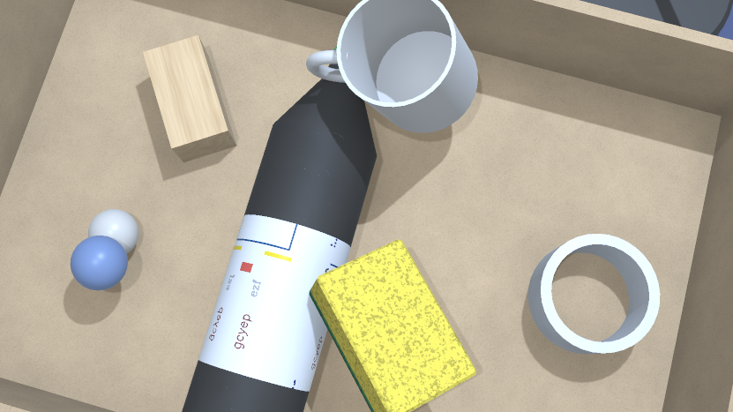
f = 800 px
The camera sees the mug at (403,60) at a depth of 0.65 meters.
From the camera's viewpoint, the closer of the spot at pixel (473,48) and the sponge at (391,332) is the sponge at (391,332).
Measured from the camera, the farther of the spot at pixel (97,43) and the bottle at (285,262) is the spot at pixel (97,43).
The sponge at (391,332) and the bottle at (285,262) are 0.09 meters apart.
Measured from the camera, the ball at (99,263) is 0.61 meters away.
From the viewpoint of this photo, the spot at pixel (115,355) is 0.66 meters away.
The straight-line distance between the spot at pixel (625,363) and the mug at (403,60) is 0.31 meters.
